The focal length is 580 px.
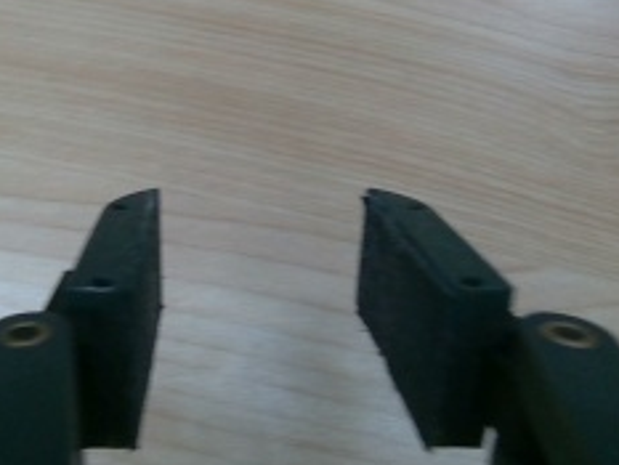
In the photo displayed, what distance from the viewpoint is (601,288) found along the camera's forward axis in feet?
0.486

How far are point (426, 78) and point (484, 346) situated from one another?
10.8 cm

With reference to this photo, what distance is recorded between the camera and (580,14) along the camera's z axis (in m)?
0.186

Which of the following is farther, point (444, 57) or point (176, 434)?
point (444, 57)

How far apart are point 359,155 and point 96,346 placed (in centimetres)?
9.9

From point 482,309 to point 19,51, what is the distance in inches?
5.69

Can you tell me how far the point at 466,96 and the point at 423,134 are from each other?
19 mm

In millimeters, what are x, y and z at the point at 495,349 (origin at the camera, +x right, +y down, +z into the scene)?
(23, 14, 77)

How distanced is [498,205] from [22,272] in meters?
0.118

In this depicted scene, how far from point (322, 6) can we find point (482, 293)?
0.416 feet

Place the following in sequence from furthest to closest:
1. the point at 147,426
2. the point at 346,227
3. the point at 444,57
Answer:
the point at 444,57 > the point at 346,227 > the point at 147,426

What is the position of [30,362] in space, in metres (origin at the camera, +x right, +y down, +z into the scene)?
(-0.030, 0.014, 0.059)

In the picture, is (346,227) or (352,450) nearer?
(352,450)

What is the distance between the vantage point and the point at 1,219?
133mm

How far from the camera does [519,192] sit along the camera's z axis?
0.512ft

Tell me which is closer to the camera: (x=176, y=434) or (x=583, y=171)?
(x=176, y=434)

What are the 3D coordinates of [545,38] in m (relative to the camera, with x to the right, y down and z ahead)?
(0.068, -0.057, 0.180)

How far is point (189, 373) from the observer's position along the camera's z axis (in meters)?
0.125

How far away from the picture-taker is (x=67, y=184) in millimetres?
139

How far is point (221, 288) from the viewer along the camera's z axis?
13.4cm

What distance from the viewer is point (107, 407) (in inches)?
2.90

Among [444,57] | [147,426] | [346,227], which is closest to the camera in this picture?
[147,426]

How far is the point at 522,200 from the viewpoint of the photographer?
0.509 ft
